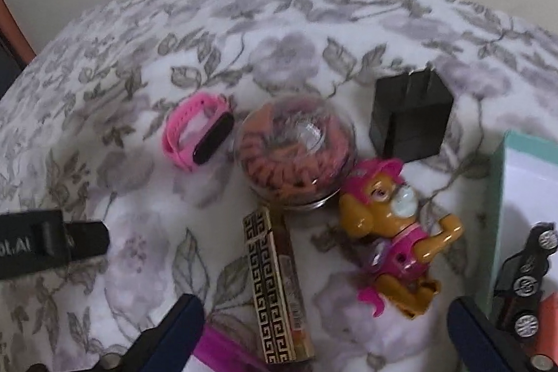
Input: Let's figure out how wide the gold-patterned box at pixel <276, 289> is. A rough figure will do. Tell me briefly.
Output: Somewhere near 23 mm.
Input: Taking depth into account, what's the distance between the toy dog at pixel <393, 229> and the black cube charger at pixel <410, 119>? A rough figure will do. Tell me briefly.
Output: Best guess: 58 mm.
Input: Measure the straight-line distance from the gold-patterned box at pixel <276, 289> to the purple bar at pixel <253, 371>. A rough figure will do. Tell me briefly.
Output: Straight line: 44 mm.
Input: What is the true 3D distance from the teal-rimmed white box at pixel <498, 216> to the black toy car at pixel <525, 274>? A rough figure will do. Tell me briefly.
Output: Best guess: 31 mm.
